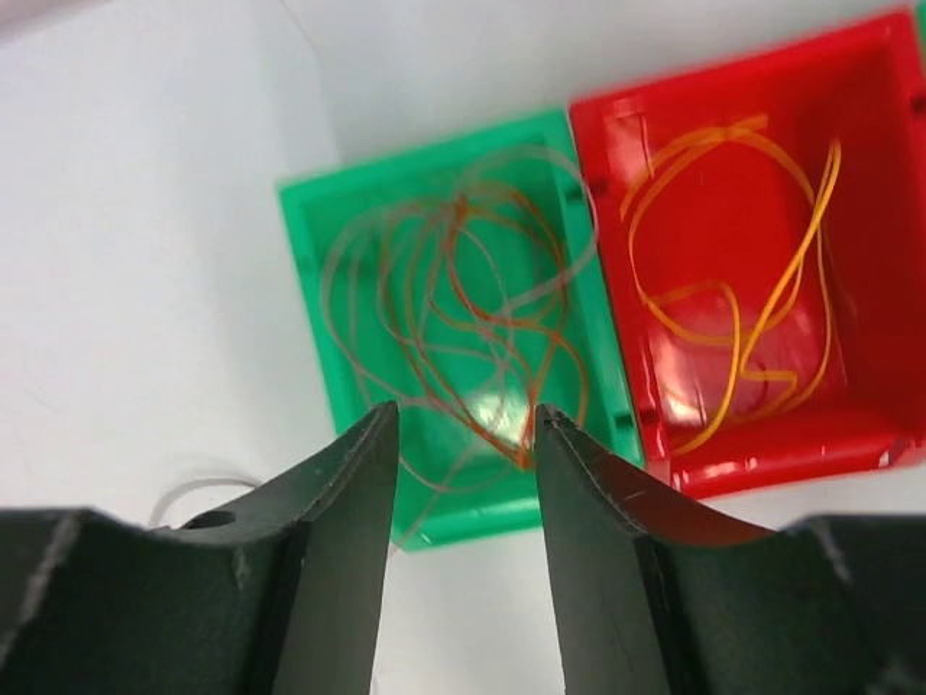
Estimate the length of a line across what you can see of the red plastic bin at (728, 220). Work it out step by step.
Physical span: about 17.4 cm
Opposite edges: (740, 60), (830, 473)
Span in the image = sqrt((830 - 740)^2 + (473 - 60)^2) = 423 px
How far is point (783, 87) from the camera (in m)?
0.220
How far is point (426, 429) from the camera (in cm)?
30.8
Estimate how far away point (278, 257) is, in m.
0.318
